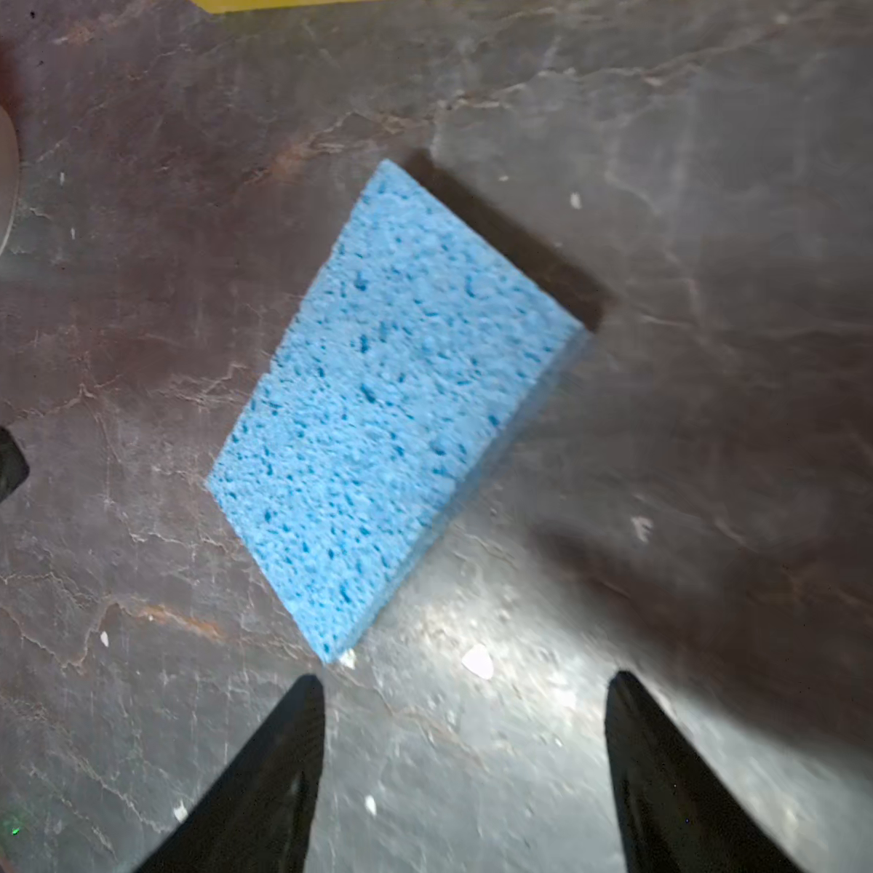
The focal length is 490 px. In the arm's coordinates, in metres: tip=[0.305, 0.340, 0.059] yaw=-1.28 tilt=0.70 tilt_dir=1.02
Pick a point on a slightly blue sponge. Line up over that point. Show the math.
Slightly blue sponge: pixel (425, 340)
Going straight down, the gripper lands at: (534, 626)
Offset right in the picture ≈ -0.024 m
Offset up in the picture ≈ 0.073 m
Picture right, in the arm's axes = (cos(yaw), sin(yaw)) = (cos(-1.28), sin(-1.28)) = (0.287, -0.958)
Picture up, in the arm's axes = (-sin(yaw), cos(yaw)) = (0.958, 0.287)
Move = offset right × picture right + offset up × picture up = -0.024 × (0.287, -0.958) + 0.073 × (0.958, 0.287) = (0.063, 0.044) m
New position = tip + move = (0.305, 0.340) + (0.063, 0.044) = (0.368, 0.384) m
Length of the move = √(0.063² + 0.044²) = 0.077 m
Lined up before moving (within 0.02 m)? 0.077 ≥ 0.02, so no
